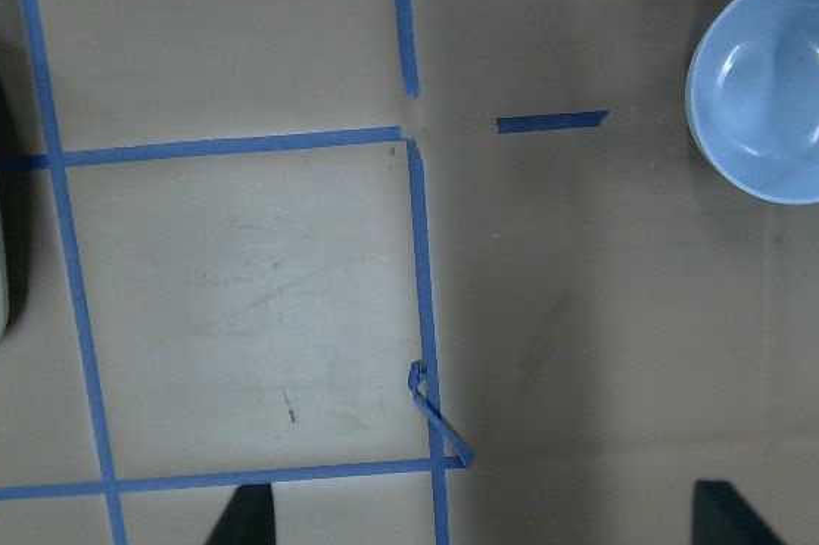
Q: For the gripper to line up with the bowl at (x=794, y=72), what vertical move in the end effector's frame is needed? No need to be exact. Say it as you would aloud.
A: Up fourteen centimetres.
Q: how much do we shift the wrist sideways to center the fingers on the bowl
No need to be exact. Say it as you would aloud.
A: Right twenty-two centimetres.
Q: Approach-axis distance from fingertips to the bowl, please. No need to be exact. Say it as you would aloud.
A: Thirty centimetres.
